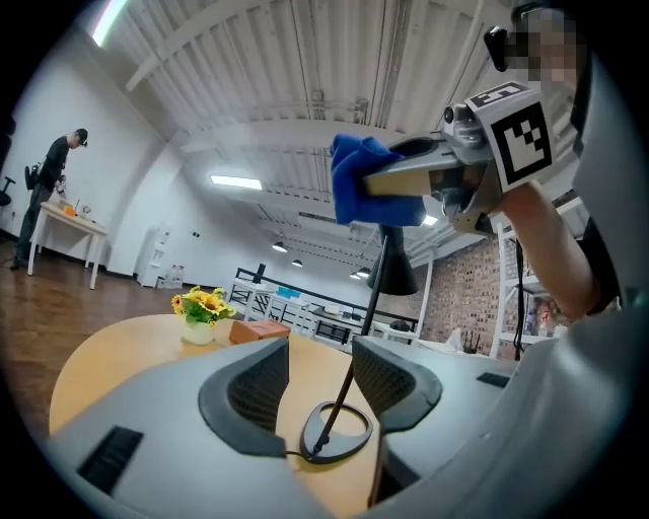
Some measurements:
By how much does the camera's distance to the point at (x=330, y=351) exceed its distance to the point at (x=408, y=206)? No need to be exact. Answer: 0.6 meters
Let me know whether the point at (x=303, y=243) is farther from the camera than 4 meters. Reply YES or NO. Answer: YES
How far from the camera would you say the point at (x=426, y=240) is? No need to be exact. Answer: 3.0 meters
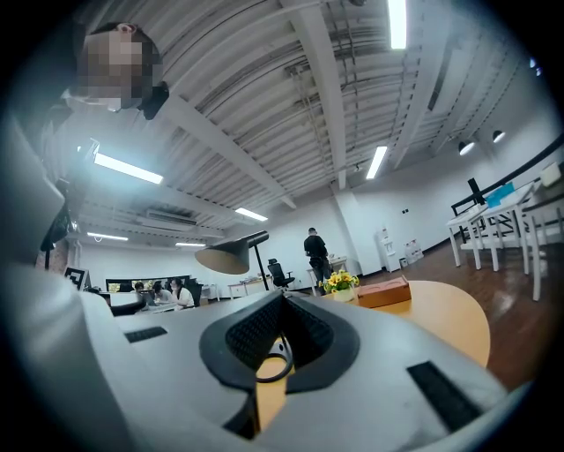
Let me know whether the point at (x=162, y=216) is farther from the camera than 1.9 meters. Reply YES or NO. Answer: YES
How far from the camera would you say the point at (x=337, y=160) is? No need to be exact. Answer: 2.5 meters
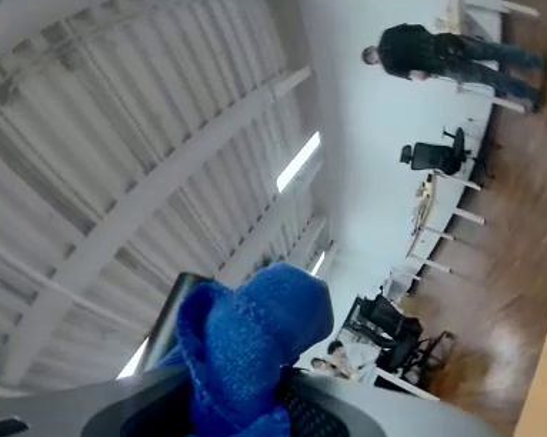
Let me know whether the point at (x=137, y=279) is farther from the camera than 4 meters. Reply YES or NO. Answer: NO
How far from the camera would you say the point at (x=253, y=59) is? No need to be exact. Answer: 2.5 meters
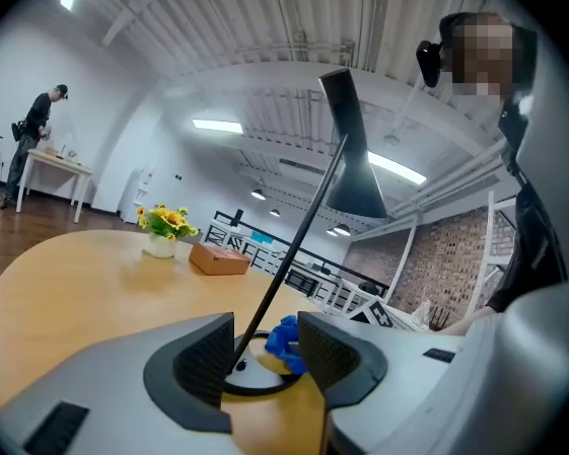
Let me know whether the point at (x=272, y=148) is farther from the camera than 1 meter. Reply YES or NO. Answer: YES
How far from the camera would you say the point at (x=276, y=104) is? No need to be exact. Answer: 2.2 meters
